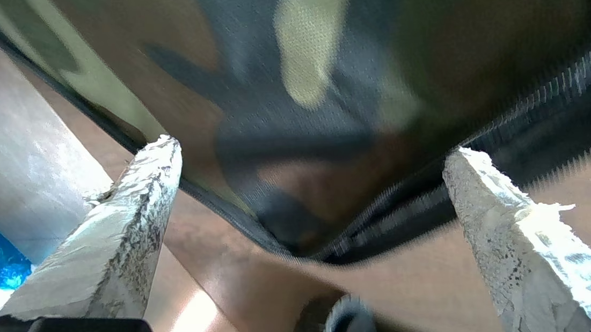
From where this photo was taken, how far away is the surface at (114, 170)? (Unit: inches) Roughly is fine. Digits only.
25
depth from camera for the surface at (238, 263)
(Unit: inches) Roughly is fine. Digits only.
24
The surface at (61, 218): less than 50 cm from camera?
No
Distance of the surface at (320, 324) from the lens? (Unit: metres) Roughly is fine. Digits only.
0.43
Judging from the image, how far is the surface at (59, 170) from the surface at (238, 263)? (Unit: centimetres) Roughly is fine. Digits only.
48
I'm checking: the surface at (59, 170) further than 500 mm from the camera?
Yes
